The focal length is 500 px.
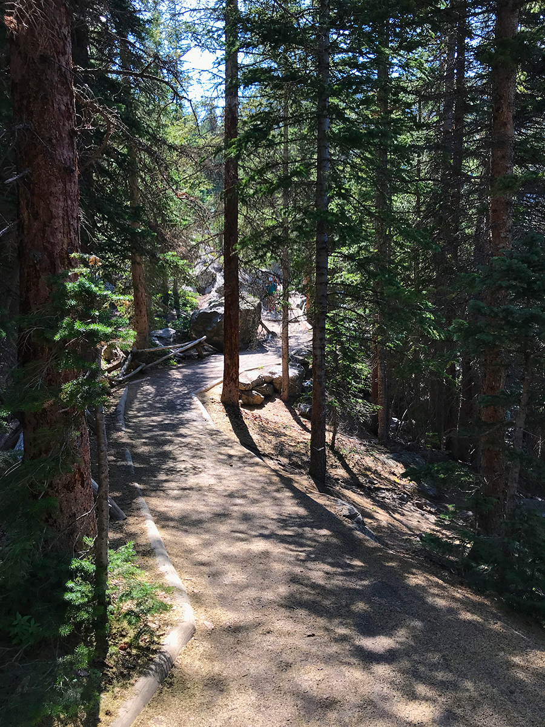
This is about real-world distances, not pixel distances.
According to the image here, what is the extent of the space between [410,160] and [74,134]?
717 centimetres

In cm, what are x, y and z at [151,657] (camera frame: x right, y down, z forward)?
(-98, 238, 407)

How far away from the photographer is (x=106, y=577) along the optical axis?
13.2 ft

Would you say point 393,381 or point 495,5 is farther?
point 393,381

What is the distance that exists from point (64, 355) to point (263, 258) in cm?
750

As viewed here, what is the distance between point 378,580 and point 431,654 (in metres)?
1.75

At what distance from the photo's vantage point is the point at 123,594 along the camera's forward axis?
409cm

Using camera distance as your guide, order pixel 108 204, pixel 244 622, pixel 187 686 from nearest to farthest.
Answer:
pixel 187 686, pixel 244 622, pixel 108 204

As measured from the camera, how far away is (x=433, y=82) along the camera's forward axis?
958cm

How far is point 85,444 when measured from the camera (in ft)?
14.7

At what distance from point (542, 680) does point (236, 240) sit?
36.0ft

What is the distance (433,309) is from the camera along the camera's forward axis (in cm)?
1130

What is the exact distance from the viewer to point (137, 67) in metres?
8.19

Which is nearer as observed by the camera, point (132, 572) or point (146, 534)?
point (132, 572)

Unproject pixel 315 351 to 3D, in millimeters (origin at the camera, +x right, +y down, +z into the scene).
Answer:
(917, -254, 10766)

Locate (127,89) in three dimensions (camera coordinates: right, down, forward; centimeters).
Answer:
(-318, -599, 1098)

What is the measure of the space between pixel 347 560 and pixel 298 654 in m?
2.66

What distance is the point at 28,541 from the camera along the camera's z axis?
3.60 m

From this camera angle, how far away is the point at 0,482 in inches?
154

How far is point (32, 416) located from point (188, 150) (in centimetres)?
1012

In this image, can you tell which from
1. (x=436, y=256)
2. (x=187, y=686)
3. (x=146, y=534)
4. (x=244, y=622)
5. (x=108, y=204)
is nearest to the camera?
(x=187, y=686)

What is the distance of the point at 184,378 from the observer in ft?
55.3
